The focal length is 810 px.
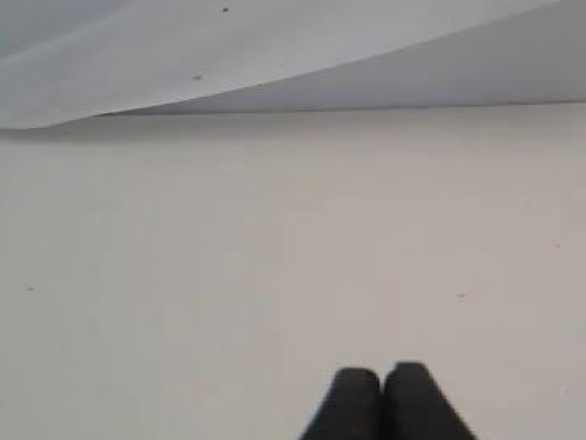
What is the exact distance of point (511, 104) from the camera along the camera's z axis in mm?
633

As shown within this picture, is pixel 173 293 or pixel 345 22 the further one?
pixel 345 22

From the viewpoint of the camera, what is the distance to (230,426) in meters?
0.333

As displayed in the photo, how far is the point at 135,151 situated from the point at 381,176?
0.556ft

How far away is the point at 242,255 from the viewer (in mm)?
447

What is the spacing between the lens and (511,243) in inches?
17.99

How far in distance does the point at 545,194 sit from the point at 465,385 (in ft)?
0.647

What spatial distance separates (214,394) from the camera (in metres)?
0.350

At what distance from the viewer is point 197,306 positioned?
0.408 m

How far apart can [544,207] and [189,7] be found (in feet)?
0.875

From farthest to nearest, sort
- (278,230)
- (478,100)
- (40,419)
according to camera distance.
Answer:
(478,100)
(278,230)
(40,419)

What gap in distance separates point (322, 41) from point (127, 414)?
31.5 cm

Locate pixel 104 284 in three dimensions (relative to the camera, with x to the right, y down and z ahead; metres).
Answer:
(-0.096, 0.034, 0.427)

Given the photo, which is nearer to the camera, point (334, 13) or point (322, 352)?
point (322, 352)

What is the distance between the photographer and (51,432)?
335mm

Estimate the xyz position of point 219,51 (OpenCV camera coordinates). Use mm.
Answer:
(-50, -116, 568)

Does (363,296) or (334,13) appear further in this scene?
(334,13)

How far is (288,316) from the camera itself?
39.7cm

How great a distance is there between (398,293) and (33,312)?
17.9 cm

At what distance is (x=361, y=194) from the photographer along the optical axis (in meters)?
0.504

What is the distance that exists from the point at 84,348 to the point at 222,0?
26.7 cm

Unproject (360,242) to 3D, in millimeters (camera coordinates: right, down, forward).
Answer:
(38, 13, 457)

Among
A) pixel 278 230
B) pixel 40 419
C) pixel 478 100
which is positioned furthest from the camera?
pixel 478 100
